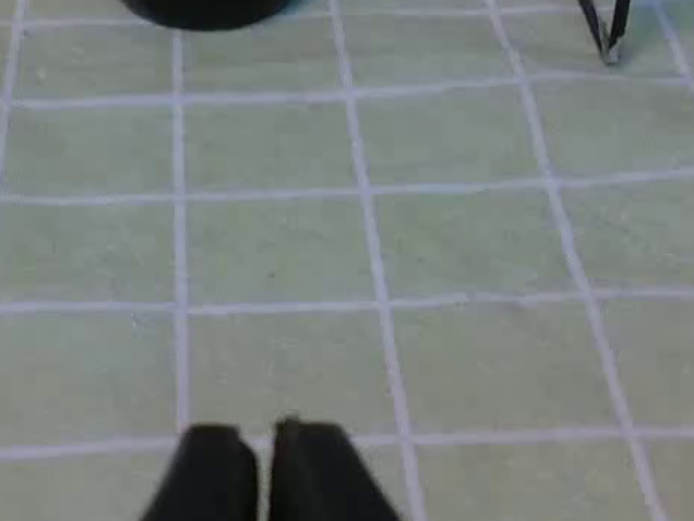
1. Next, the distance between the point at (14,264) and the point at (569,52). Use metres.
roughly 0.171 m
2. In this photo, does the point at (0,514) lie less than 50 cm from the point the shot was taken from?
yes
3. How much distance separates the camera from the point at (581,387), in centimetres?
roughly 30.4 cm
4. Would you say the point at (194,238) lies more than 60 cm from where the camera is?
no
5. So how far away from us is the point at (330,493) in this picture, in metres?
roughly 0.101 m
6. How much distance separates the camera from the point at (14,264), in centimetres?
roughly 31.8 cm
